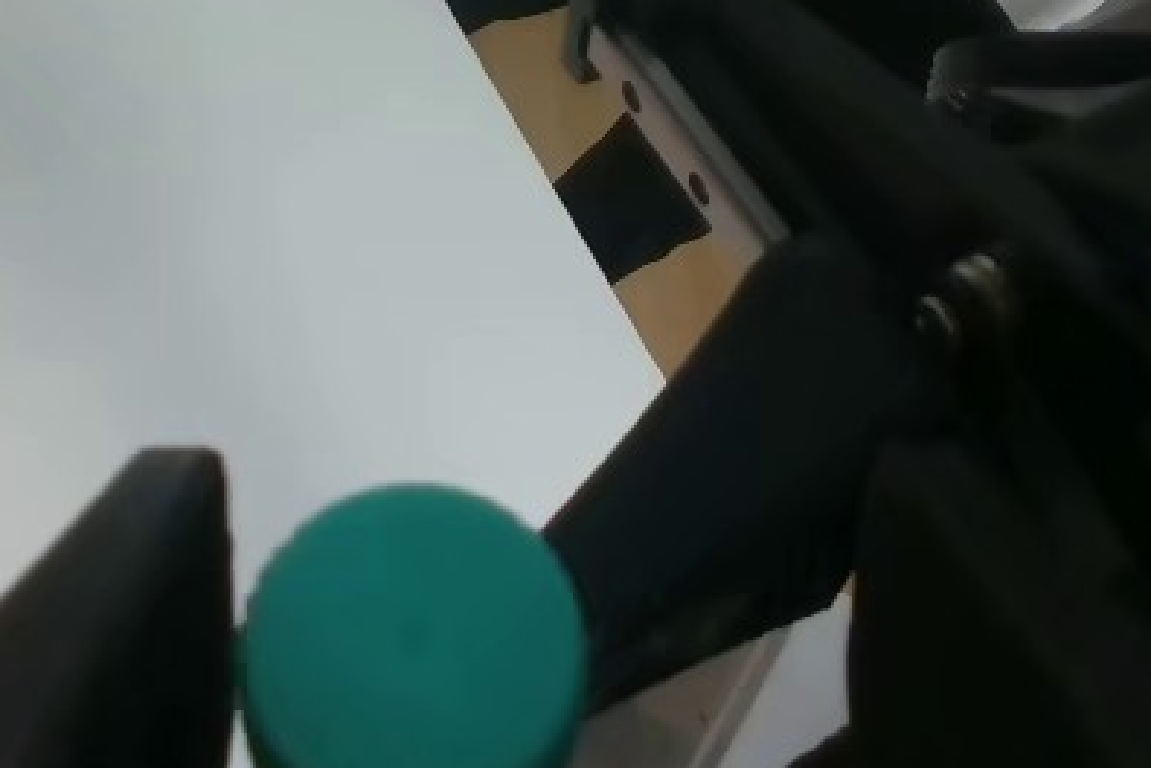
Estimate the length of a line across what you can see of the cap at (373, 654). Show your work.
Real size ≈ 2.0 cm
Opposite edges: (236, 654), (585, 654)
Size in pixels = 585 − 236 = 349 px
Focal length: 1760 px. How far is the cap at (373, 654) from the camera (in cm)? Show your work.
Depth = focal length × real size ÷ size in pixels = 1760 × 2.0 ÷ 349 = 10.1 cm
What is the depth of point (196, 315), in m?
0.494
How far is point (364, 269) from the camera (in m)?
0.571
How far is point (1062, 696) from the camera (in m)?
0.087
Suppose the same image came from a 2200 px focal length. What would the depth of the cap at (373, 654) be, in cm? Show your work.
Depth = focal length × real size ÷ size in pixels = 2200 × 2.0 ÷ 349 = 12.6 cm
